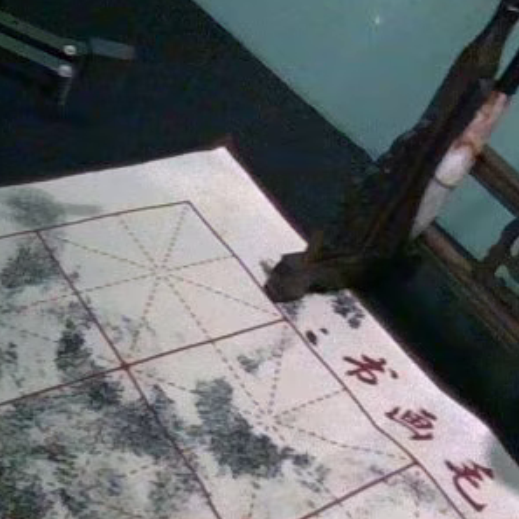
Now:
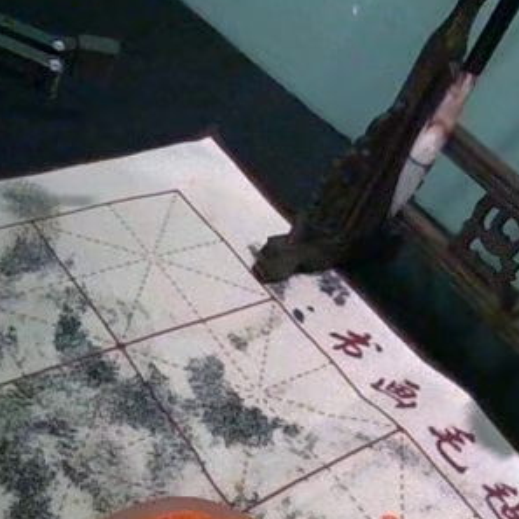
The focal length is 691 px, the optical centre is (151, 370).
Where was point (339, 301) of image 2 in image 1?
[354, 323]
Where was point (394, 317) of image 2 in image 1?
[411, 342]
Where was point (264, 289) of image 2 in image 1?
[276, 308]
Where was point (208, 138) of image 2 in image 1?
[222, 149]
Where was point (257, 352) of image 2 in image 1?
[268, 375]
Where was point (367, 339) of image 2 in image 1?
[382, 365]
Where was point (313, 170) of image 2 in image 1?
[329, 184]
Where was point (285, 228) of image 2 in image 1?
[300, 245]
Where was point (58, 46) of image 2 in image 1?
[69, 50]
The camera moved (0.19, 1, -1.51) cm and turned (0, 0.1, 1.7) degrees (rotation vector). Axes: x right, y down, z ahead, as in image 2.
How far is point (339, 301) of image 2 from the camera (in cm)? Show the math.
Match in image 1: (354, 323)
Lens distortion: small
Corrected for the turn = (354, 323) rotated by (0, -0.1, -1.7) degrees = (351, 317)
Disparity in y = 317 - 301 = 16 px
Pixels from centre = 317 - 370 = -53 px
Depth = (focal length × move down - pixels from centre × move ahead) / disparity = (691 × 1 - (-53) × (-1.51)) / 16 = (691 - 80.03) / 16 = 610.97 / 16 = 38.2 cm
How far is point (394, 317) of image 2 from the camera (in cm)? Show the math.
Match in image 1: (411, 342)
Lens distortion: small
Corrected for the turn = (411, 342) rotated by (0, -0.1, -1.7) degrees = (409, 334)
Disparity in y = 334 - 317 = 17 px
Pixels from centre = 334 - 370 = -36 px
Depth = (focal length × move down - pixels from centre × move ahead) / disparity = (691 × 1 - (-36) × (-1.51)) / 17 = (691 - 54.36) / 17 = 636.64 / 17 = 37.4 cm
